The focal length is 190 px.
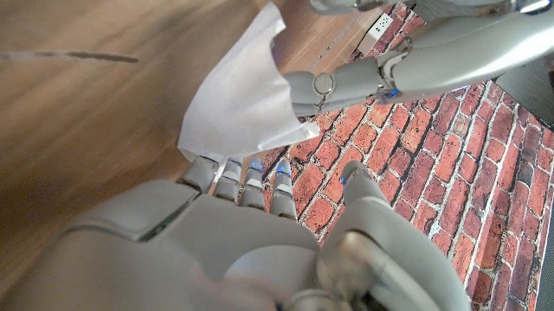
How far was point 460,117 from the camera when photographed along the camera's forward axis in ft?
2.358

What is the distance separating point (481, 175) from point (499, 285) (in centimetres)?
30.7

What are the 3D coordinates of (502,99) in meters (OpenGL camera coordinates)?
(0.904, 0.236, -0.784)

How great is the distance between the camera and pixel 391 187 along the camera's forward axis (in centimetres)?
58.6

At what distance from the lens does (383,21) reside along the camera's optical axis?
27.48 inches

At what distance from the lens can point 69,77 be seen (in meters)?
0.062

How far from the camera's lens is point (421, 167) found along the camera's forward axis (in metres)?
0.625

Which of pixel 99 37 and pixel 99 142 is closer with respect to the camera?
pixel 99 37

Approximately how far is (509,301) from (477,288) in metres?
0.105

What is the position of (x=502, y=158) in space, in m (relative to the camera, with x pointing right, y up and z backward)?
(0.797, 0.013, -0.691)

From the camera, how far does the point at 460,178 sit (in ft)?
2.089

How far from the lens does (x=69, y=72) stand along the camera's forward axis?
2.41 inches

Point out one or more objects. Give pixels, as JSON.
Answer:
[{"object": "creased sheet", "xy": [242, 95]}]

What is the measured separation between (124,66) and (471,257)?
33.26 inches

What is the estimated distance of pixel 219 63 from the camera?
118 millimetres

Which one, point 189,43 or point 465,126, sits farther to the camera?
point 465,126

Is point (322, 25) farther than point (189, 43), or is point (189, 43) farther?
point (322, 25)
